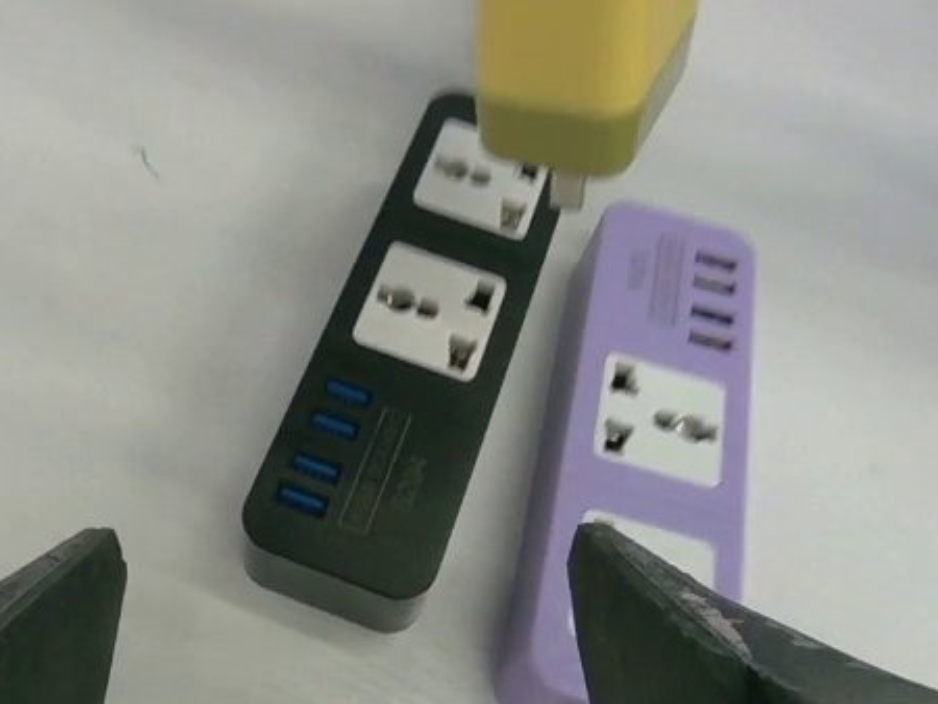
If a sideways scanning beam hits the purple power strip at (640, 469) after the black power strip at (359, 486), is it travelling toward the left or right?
Right

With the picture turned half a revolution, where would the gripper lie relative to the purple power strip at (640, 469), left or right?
Right

